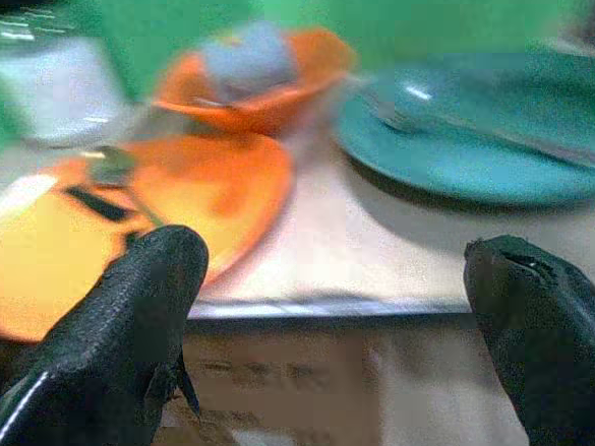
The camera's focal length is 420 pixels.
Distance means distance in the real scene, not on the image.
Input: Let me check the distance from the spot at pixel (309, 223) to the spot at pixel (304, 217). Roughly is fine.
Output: 6 mm
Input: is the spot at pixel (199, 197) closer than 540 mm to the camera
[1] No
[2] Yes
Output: [2] Yes
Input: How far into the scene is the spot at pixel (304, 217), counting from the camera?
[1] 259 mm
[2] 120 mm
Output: [1] 259 mm
